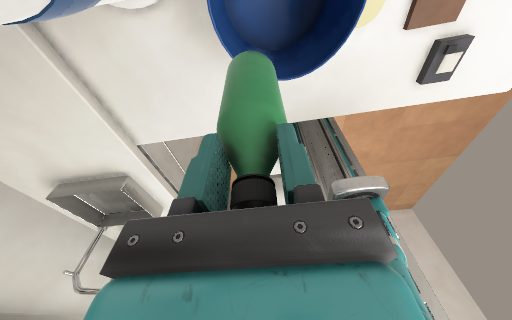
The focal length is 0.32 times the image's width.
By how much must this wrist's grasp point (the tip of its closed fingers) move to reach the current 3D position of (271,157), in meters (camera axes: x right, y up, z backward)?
(0.014, -0.006, 0.009)

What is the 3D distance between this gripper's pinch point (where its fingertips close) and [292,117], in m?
0.653

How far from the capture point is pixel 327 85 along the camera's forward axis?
25.59 inches

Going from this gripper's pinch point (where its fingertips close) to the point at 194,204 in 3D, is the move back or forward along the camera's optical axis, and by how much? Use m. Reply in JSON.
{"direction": "back", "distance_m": 0.049}

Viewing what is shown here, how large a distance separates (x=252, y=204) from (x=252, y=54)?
16.5 centimetres

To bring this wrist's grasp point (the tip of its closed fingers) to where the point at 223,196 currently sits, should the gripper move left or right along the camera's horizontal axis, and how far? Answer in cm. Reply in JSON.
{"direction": "left", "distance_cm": 1.8}

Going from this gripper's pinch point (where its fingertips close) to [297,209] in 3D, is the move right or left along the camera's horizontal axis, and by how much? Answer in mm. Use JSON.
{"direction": "right", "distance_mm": 18}

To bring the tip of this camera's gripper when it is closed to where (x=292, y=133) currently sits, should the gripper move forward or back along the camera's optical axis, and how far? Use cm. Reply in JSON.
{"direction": "back", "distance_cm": 2.5}

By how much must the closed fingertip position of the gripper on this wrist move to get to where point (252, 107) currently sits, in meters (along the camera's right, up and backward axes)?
(0.001, 0.029, 0.005)

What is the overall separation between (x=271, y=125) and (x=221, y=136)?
1.51 inches

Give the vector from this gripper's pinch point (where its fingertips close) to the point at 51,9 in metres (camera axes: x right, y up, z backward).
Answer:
(-0.254, 0.181, -0.096)

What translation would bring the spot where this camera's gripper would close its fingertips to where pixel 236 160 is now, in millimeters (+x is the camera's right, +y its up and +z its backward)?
(-10, -8, 11)

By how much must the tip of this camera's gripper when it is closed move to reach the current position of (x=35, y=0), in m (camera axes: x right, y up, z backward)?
(-0.241, 0.169, -0.068)

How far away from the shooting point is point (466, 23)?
20.68 inches

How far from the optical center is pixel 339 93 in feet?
2.206

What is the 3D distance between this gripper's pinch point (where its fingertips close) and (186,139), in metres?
1.401

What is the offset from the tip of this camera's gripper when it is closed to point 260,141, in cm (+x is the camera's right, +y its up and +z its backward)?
(0.6, 0.4, 1.1)

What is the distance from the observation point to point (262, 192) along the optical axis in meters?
0.099

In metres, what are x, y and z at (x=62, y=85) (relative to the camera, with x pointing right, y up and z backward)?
(-0.630, 0.243, -0.587)
